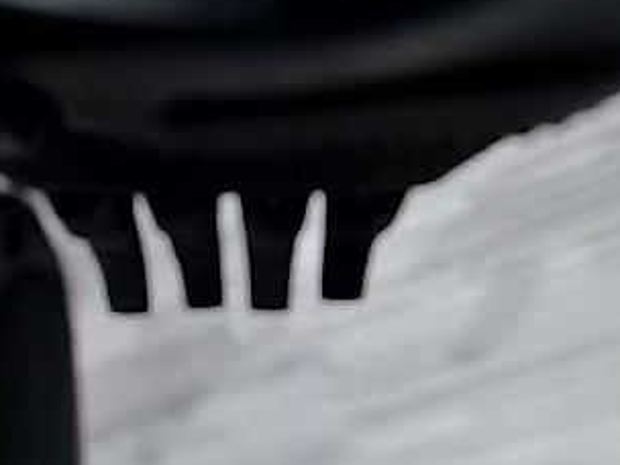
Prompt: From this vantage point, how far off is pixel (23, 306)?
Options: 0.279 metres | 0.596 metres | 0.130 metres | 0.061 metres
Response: 0.061 metres

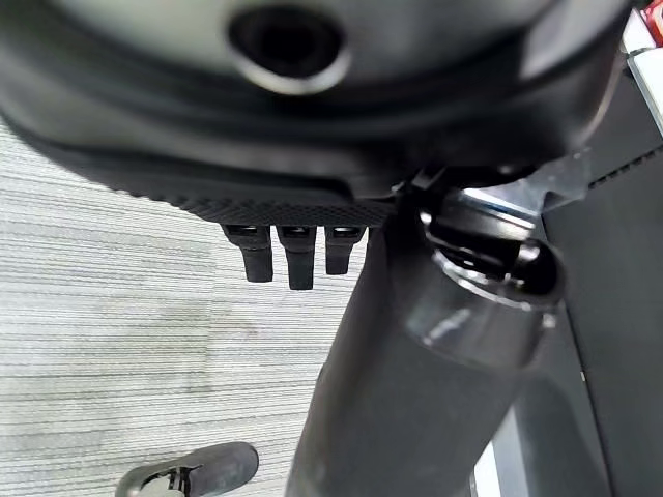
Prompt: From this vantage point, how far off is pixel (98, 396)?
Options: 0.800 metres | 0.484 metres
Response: 0.484 metres

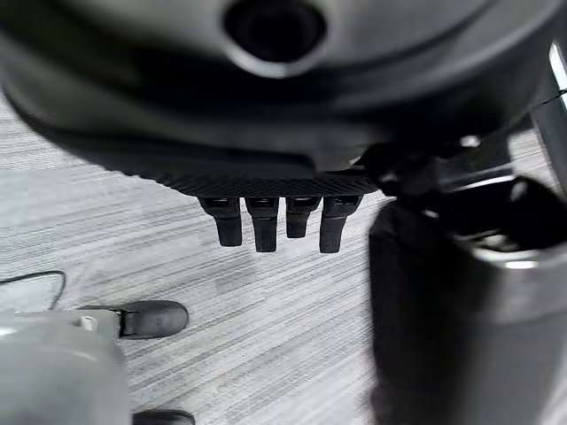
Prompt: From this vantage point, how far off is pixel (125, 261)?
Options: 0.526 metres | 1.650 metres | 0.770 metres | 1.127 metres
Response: 0.526 metres

